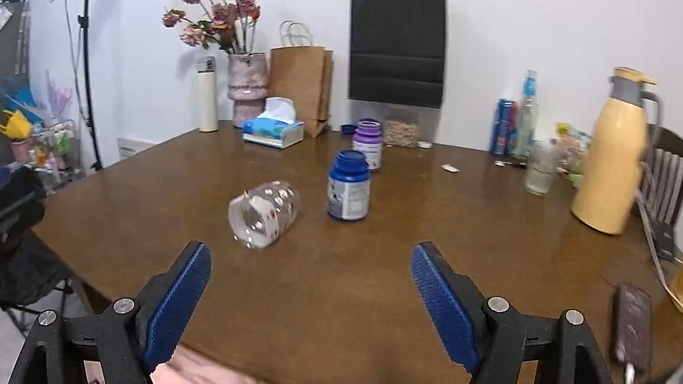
1. To make the flower vase seen at <248, 78> as far from the camera as the white label seen at <349, 199>, which way would the flower vase seen at <248, 78> need to move, toward the camera or away from the camera?
Toward the camera
2. After rotating the image 360 degrees, does the purple jar seen at <368, 137> appear to the left of the flower vase seen at <248, 78>?
No
3. Of the white label seen at <349, 199> and the flower vase seen at <248, 78>, is the flower vase seen at <248, 78> the one that isn't nearer the camera?
Yes
